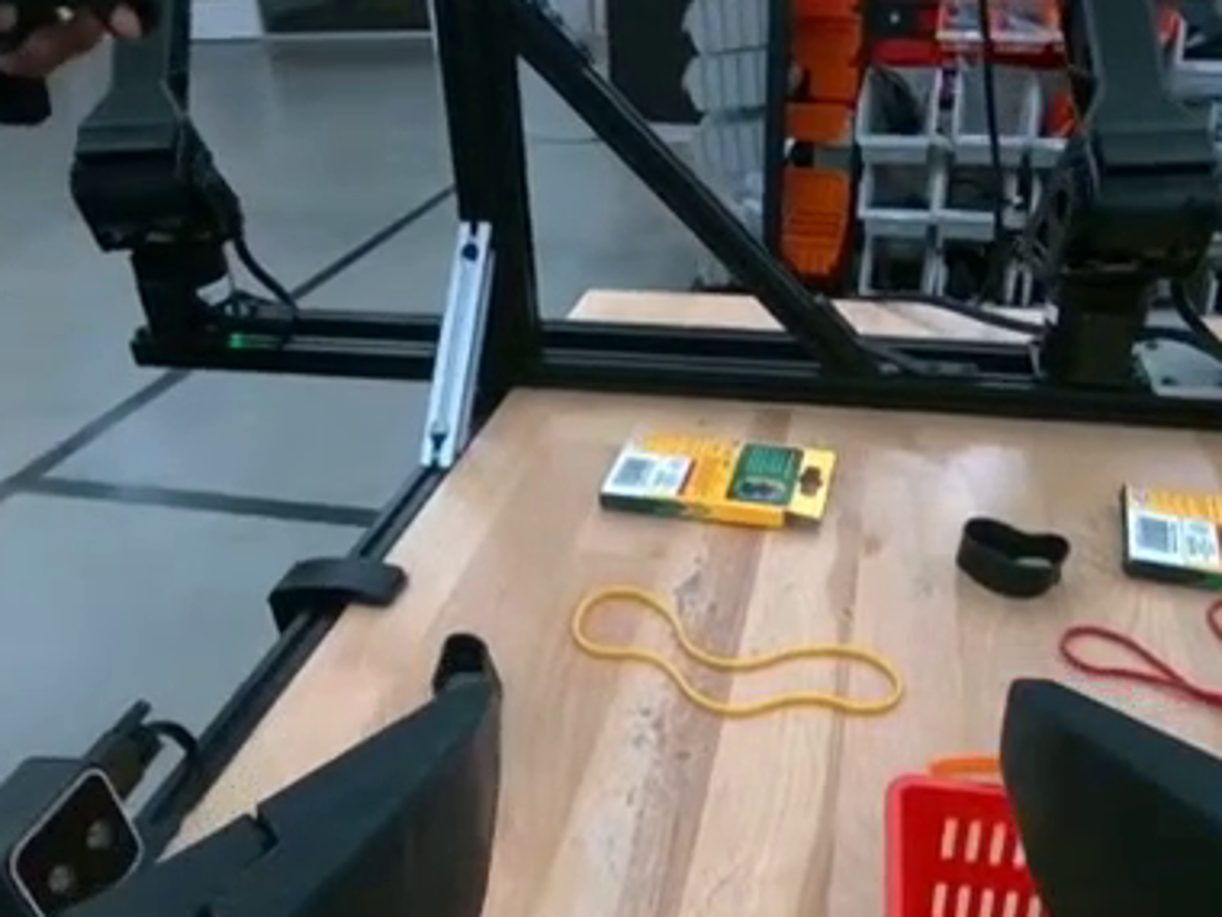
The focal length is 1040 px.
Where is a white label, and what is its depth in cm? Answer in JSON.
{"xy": [1168, 538], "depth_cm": 49.3}
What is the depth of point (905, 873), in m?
0.289
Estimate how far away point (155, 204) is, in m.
0.667
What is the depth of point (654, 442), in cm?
59.5
